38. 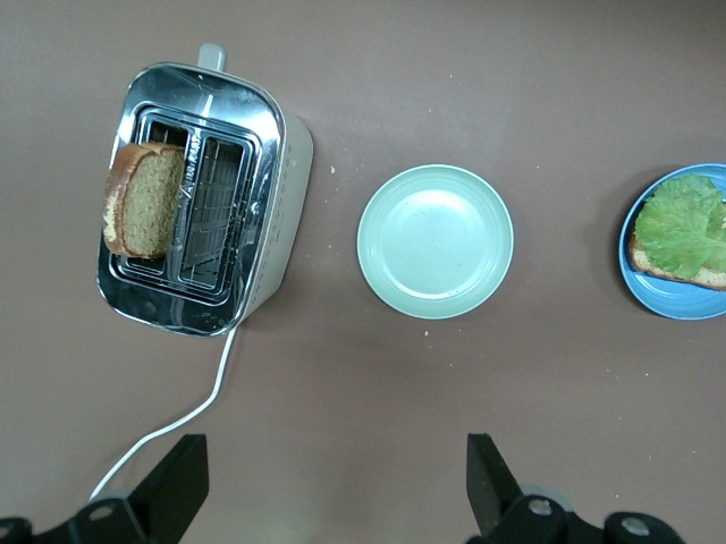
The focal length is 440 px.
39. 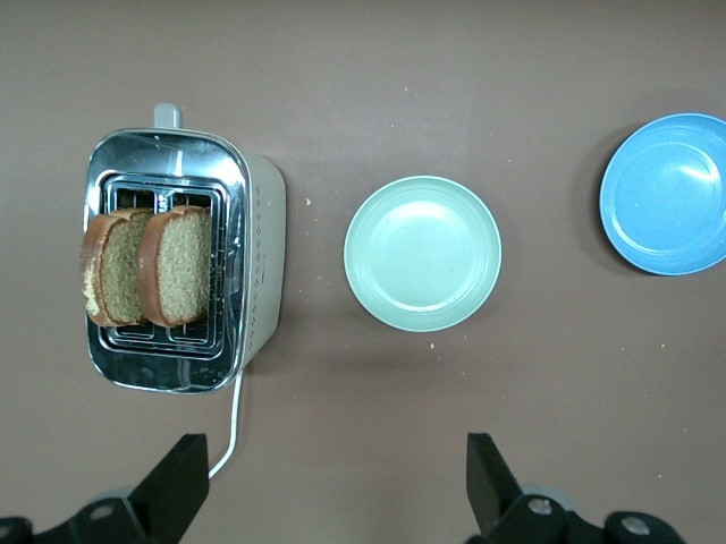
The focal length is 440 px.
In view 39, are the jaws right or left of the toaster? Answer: right
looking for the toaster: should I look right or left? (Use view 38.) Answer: left
